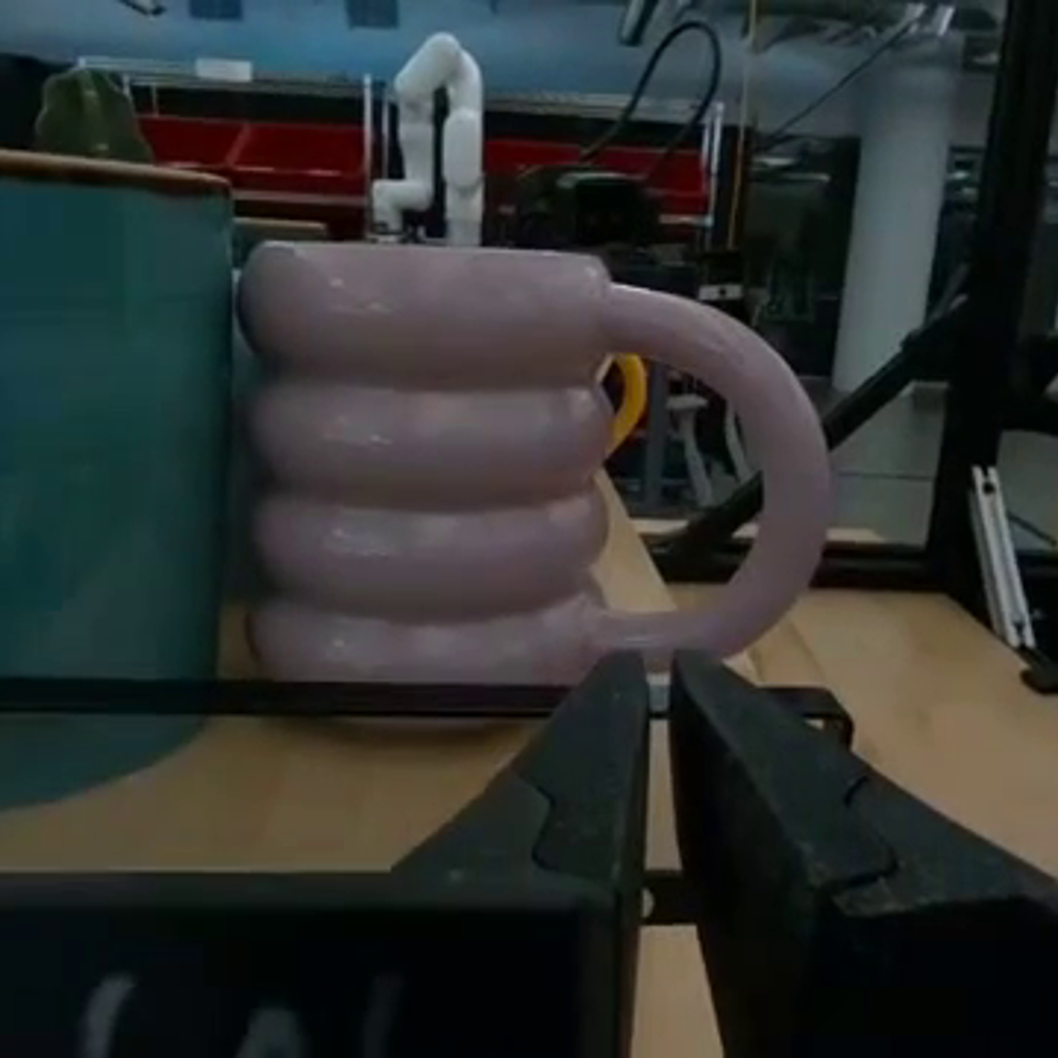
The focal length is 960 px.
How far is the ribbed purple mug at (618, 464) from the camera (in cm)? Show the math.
True size: about 11.9 cm
Edges: (263, 464), (830, 464)
Size in the image = 830 - 263 = 567 px
Distance = focal length * true size / size in the image = 960 * 11.9 / 567 = 20.1 cm
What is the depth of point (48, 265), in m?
0.15
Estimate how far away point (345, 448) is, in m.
0.19
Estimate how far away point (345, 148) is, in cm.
376.4
